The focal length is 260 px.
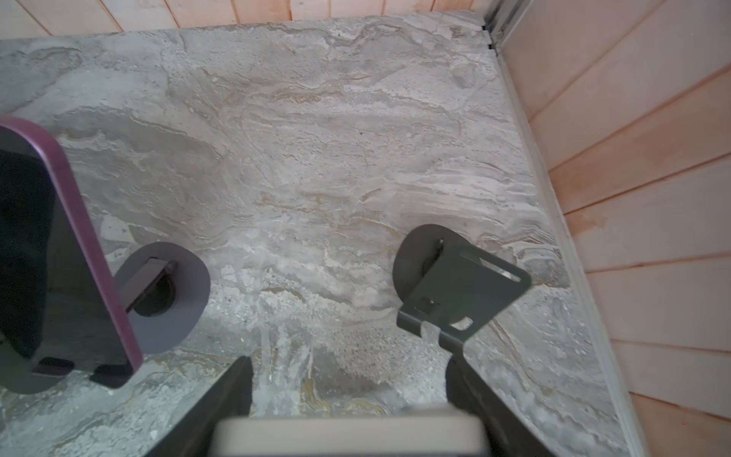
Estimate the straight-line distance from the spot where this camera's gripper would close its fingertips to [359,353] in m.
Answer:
0.137

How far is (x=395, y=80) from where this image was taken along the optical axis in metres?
0.294

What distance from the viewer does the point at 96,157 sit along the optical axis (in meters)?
0.248

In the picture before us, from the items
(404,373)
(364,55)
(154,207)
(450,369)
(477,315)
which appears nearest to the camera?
(450,369)

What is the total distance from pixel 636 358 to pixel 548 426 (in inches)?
5.48

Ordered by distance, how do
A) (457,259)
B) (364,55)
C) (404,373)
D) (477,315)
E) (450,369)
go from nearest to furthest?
(450,369) < (457,259) < (477,315) < (404,373) < (364,55)

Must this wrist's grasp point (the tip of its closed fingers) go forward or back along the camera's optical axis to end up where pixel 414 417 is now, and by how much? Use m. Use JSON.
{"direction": "back", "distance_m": 0.027}

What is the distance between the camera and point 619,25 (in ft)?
0.789

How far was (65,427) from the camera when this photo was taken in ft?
0.635

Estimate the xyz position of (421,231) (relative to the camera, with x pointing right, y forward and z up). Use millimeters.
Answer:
(72, 249, -7)

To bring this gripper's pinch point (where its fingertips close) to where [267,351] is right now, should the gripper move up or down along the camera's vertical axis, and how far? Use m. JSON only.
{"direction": "down", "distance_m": 0.050}

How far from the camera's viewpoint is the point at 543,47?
1.031ft

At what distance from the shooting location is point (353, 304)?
9.01 inches

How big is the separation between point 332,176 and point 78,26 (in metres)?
0.339

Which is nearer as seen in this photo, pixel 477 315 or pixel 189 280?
pixel 477 315

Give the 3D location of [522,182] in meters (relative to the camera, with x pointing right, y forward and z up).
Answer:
(0.187, 0.271, 0.041)

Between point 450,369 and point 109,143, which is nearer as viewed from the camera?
point 450,369

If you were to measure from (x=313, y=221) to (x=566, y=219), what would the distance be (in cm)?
31.4

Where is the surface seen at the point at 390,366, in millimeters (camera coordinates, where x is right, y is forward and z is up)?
(37, 218, -114)

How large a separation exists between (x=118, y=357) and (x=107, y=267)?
0.207ft

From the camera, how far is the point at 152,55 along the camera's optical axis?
0.281 m

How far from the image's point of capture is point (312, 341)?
0.719ft

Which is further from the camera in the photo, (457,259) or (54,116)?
(54,116)

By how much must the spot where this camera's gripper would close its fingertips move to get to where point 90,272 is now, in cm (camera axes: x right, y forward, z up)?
(-11.9, 2.5, 2.9)

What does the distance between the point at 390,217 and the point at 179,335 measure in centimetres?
20.8

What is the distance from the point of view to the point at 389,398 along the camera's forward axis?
0.696ft

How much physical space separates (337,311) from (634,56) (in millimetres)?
347
